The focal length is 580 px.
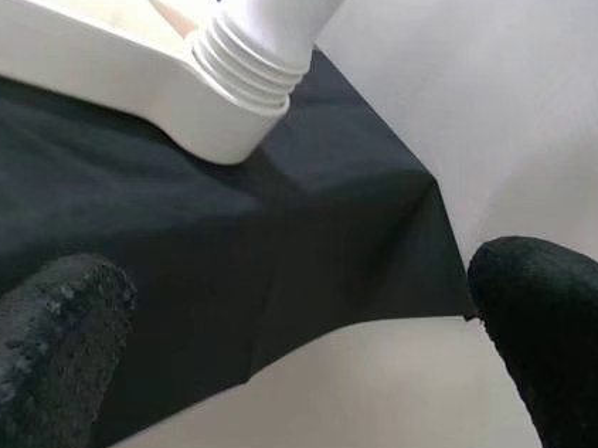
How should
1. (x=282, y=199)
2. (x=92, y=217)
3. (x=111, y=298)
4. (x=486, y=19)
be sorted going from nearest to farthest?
(x=111, y=298) → (x=92, y=217) → (x=282, y=199) → (x=486, y=19)

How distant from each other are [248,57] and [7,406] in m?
0.240

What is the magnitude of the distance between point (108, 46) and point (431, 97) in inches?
11.76

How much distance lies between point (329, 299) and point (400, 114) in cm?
17.8

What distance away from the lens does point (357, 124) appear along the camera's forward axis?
461 millimetres

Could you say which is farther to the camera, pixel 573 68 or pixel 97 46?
pixel 573 68

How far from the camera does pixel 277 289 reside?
14.39 inches

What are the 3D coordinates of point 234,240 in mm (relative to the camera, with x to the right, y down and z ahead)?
(-35, 9, 312)

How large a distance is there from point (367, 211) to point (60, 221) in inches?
9.19

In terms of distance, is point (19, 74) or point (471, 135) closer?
point (19, 74)

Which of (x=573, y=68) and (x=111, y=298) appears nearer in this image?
(x=111, y=298)

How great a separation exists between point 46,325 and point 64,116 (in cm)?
22.1

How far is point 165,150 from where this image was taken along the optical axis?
0.951 feet

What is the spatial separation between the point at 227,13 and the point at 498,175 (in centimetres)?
26.5

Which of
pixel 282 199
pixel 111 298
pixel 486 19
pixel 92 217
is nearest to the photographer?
pixel 111 298

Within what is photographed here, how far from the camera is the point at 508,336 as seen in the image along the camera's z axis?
0.093 metres

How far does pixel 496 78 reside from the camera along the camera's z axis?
0.449 metres

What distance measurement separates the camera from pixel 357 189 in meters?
0.399

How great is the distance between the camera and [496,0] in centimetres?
44.4

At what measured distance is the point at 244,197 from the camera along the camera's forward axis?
1.028ft

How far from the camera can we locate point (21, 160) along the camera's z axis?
234 mm

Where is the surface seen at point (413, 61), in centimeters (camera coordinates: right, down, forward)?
(9.5, -13.6, 48.8)

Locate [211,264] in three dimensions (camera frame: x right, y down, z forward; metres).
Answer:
(-0.047, 0.021, 0.307)
